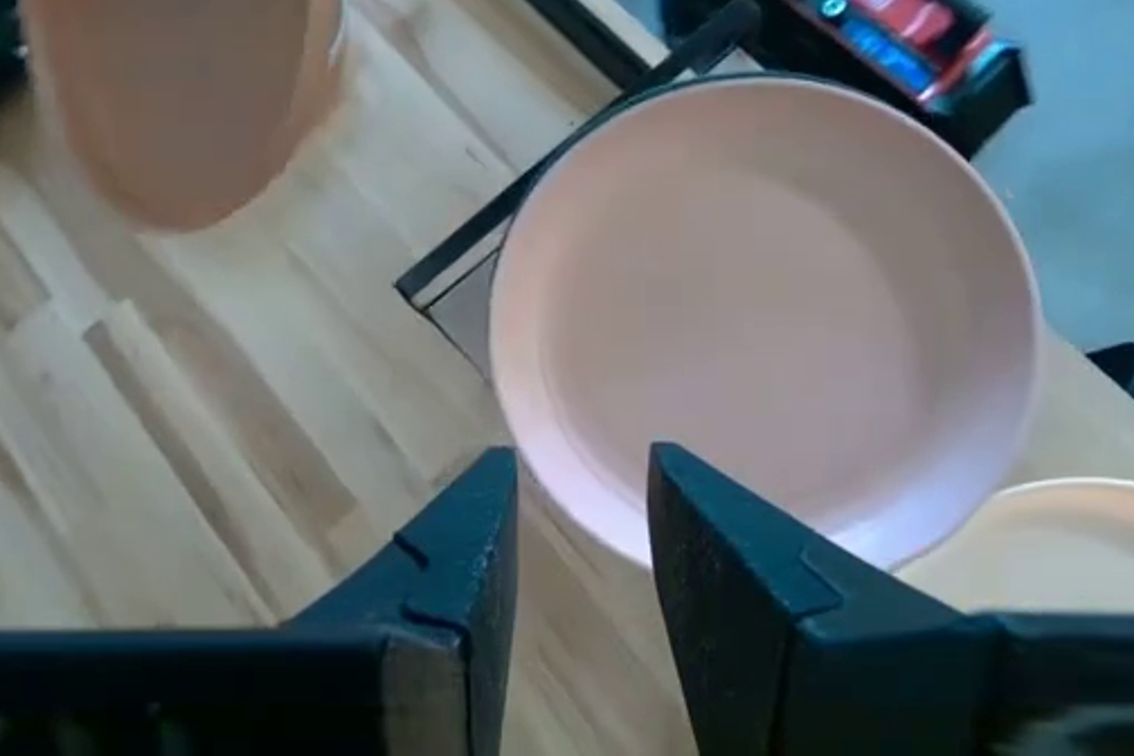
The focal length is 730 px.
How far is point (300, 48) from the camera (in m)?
0.286
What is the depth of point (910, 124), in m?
0.271
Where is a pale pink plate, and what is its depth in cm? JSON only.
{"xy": [763, 293], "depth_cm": 29.2}
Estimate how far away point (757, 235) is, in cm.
29.7
